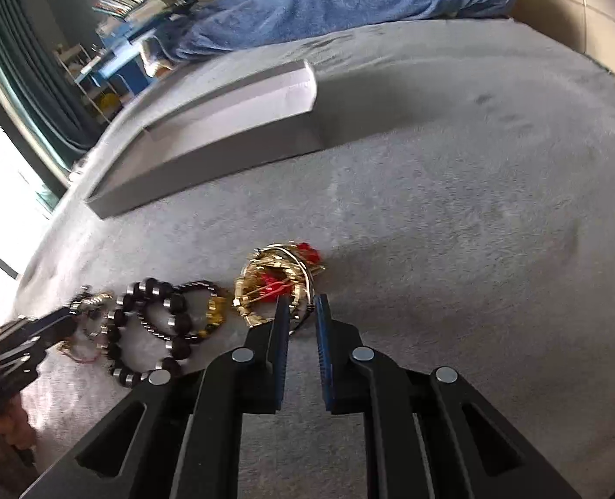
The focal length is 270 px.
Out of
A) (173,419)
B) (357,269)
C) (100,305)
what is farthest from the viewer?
(100,305)

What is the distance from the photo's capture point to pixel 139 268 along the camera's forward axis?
0.645 feet

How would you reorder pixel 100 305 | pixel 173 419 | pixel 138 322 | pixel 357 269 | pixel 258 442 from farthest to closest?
pixel 100 305 → pixel 138 322 → pixel 357 269 → pixel 258 442 → pixel 173 419

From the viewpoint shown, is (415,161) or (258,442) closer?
(258,442)

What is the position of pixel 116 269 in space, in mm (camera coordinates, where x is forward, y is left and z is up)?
(208, 182, -21)

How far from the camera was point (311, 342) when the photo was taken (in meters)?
0.124

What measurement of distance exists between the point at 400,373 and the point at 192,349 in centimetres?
11.9

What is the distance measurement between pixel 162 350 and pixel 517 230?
0.228 m

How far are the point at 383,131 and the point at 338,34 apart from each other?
0.557 metres

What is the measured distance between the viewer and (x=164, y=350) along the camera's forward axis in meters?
0.144

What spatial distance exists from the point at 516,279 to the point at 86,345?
0.313 m

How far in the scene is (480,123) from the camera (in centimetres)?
18.0

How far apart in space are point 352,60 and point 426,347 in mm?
425

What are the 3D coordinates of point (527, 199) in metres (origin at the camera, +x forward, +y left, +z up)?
(0.127, -0.143, 0.030)

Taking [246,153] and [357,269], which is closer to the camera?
[357,269]

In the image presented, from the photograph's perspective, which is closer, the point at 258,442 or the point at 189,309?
the point at 258,442

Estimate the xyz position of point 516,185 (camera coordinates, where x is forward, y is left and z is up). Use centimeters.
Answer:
(13.5, -14.2, 4.1)

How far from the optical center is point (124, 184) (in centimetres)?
22.5

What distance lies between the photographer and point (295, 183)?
197mm

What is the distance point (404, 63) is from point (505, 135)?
0.225 m

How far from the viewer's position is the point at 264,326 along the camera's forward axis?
95mm

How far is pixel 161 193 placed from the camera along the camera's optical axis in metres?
0.241

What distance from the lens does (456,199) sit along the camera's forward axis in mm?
145
